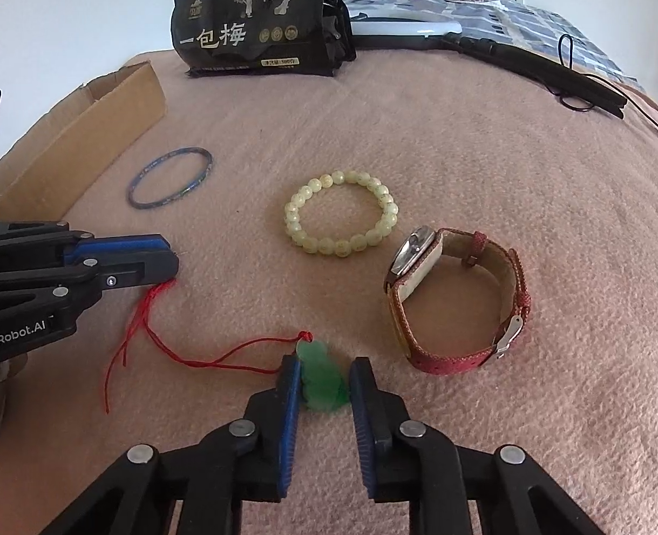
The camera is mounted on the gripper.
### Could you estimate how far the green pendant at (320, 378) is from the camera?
11.7 cm

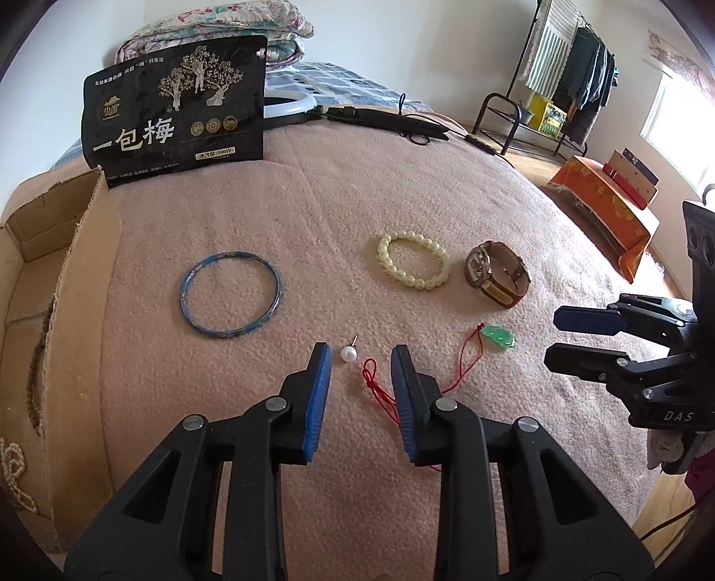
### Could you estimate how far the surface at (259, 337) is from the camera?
15.0 cm

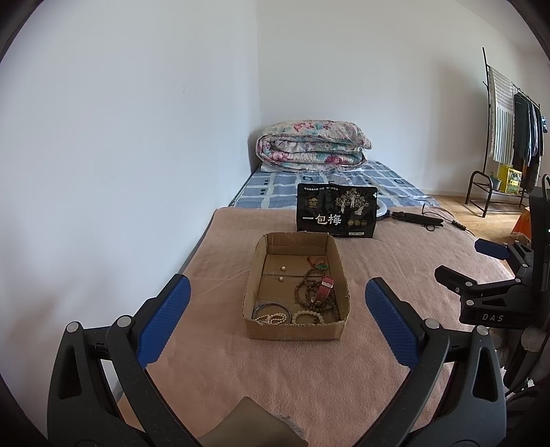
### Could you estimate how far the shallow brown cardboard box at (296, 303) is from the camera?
39.0 cm

